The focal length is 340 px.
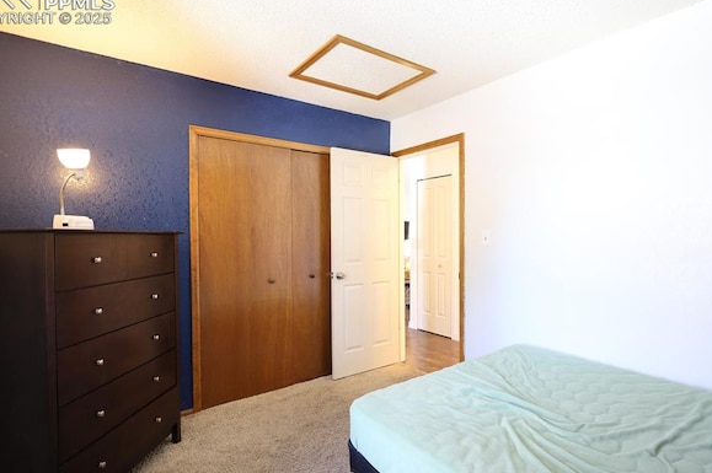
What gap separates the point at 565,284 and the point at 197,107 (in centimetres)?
284

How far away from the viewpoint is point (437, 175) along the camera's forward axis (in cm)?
465

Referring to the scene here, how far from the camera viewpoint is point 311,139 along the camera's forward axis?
3050 millimetres

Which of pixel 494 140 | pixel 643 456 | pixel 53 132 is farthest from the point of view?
pixel 494 140

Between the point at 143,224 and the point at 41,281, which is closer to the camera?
the point at 41,281

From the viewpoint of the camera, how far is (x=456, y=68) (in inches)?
93.6

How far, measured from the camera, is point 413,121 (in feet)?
10.8

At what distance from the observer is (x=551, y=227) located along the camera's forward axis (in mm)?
2260

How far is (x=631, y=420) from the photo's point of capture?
1369 millimetres

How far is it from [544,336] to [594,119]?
1.41 meters

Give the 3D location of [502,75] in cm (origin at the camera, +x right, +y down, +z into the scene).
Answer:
(107, -117, 250)

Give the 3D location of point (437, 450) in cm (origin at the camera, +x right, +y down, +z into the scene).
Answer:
(28, 75, 117)

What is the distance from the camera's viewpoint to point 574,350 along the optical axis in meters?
2.14

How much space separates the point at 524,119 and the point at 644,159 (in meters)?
0.78

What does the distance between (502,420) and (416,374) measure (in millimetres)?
1904

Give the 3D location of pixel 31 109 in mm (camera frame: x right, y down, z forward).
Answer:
(-1872, -728, 1959)

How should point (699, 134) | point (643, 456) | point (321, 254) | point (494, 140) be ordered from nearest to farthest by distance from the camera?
point (643, 456), point (699, 134), point (494, 140), point (321, 254)

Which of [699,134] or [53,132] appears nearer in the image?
[699,134]

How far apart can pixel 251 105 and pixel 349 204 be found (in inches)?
45.7

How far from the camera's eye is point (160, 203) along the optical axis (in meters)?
2.36

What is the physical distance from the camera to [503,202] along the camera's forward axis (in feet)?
8.32

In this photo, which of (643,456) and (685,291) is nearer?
(643,456)

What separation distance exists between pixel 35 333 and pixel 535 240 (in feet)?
8.96
